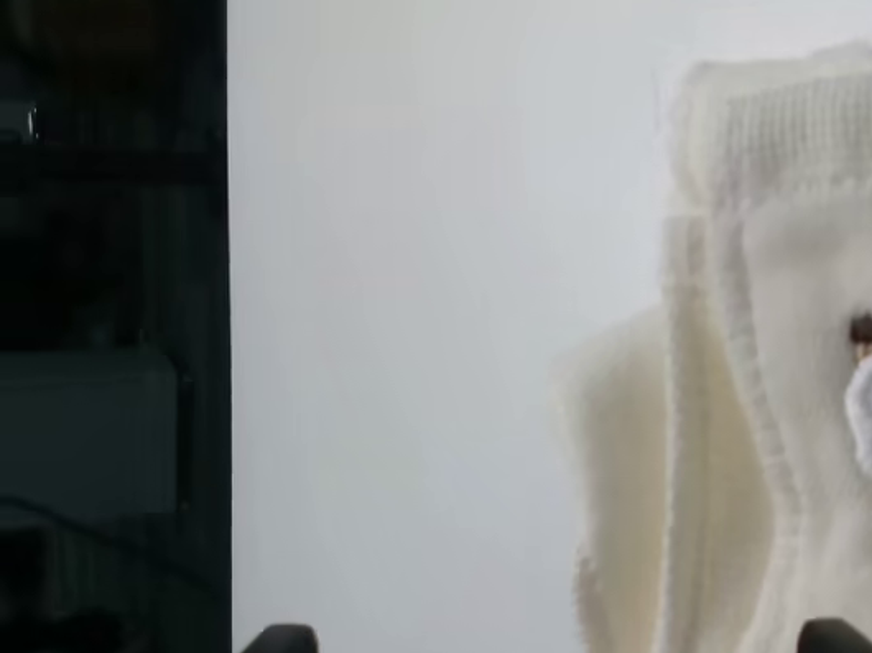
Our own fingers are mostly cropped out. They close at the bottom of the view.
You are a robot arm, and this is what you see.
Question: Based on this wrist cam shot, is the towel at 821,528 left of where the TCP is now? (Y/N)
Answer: N

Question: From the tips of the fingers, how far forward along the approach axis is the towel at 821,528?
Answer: About 2.1cm, forward only.

